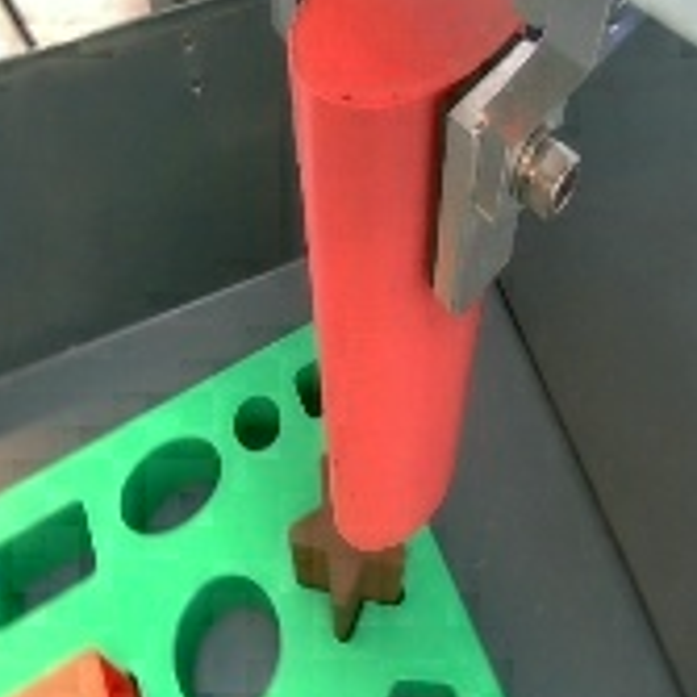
What's the as-the-crow-flies distance from the spot at pixel (686, 411) to the peg at (390, 340) (m)? Reply in plain English.
Answer: About 0.281m.
Given the peg at (390, 340) and the spot at pixel (515, 653), return the one closer to the camera. Reply in plain English.
Answer: the peg at (390, 340)
Who is nearer to the camera, the spot at pixel (678, 548) or the spot at pixel (507, 77)? Reply in plain English.
Answer: The spot at pixel (507, 77) is the nearer one.
What's nearer the camera in this picture, the spot at pixel (402, 260) or the spot at pixel (653, 582)? Reply in plain English.
Answer: The spot at pixel (402, 260) is in front.
Give an estimate of the distance between the spot at pixel (674, 623) and the spot at pixel (515, 653). Give it in m. Reply in plain English.
Answer: approx 0.090m
For the log: distance between the spot at pixel (678, 548) and the spot at pixel (507, 77) (m)? Reply in plain English.
Answer: I'd say 0.323m.
The spot at pixel (686, 411) — depth (m)? Reply in plain English.
Answer: About 0.366m.
